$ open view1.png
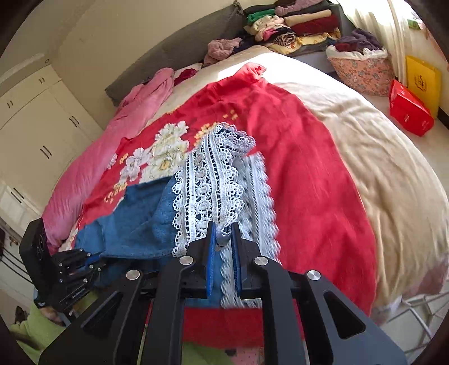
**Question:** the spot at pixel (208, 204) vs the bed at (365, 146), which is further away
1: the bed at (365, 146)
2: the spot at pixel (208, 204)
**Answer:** 1

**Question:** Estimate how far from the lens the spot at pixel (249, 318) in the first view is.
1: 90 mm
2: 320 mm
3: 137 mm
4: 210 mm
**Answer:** 3

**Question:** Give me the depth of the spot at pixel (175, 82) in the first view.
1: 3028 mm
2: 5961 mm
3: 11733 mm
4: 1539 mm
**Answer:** 4

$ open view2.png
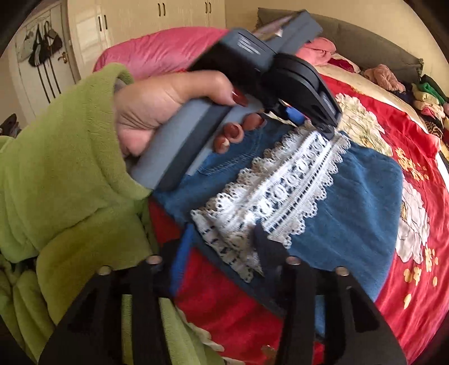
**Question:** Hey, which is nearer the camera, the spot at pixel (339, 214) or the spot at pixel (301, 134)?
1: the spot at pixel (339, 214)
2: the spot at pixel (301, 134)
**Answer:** 1

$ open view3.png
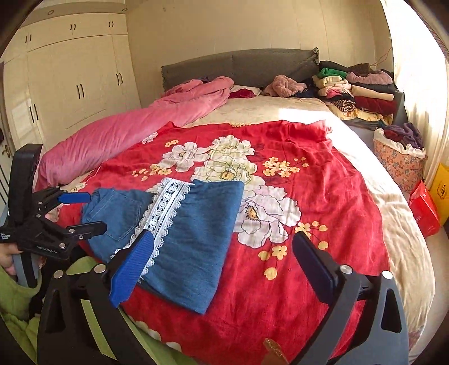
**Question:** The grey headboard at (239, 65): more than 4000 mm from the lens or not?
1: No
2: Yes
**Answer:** 1

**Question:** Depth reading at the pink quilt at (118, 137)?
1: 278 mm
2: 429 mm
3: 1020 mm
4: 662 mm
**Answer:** 4

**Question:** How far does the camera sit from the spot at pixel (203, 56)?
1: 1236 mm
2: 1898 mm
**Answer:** 2

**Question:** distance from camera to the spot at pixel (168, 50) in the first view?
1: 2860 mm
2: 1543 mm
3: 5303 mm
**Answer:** 2

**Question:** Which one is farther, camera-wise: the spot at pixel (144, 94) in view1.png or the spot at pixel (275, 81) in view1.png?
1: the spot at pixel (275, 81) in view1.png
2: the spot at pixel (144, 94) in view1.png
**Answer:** 2

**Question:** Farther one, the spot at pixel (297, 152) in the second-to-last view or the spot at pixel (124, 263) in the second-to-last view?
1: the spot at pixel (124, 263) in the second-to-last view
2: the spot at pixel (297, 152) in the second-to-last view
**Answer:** 2

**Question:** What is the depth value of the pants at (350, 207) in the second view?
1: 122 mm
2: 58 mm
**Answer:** 1

